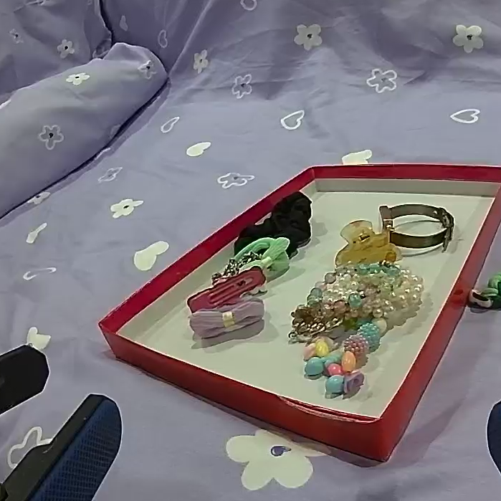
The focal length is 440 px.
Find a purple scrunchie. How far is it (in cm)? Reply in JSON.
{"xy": [229, 317], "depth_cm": 27.8}
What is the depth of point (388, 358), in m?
0.234
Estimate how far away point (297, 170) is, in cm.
51.4
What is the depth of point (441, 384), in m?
0.211
